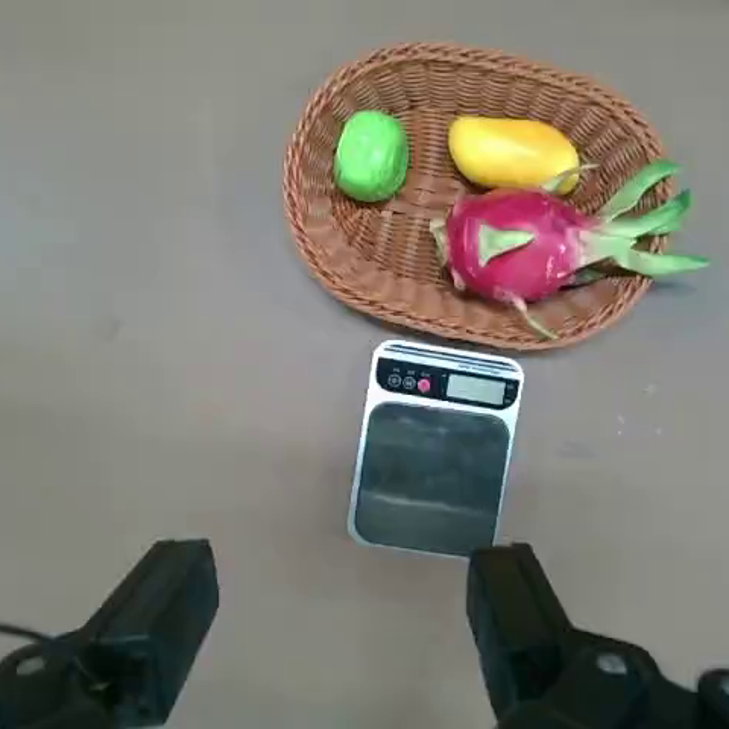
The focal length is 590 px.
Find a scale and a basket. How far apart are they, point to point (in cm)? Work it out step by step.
Scale: pixel (444, 406), depth: about 57.4 cm
Basket: pixel (369, 251), depth: about 57.8 cm
Difference across the image: about 16.8 cm
Depth difference = 57.8 - 57.4 = 0.4 cm
Distance = sqrt(difference across the image^2 + depth difference^2) = sqrt(16.8^2 + 0.4^2) = 16.8 cm
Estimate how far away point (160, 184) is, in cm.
58.5
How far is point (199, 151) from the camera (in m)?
0.58
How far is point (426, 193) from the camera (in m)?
0.57
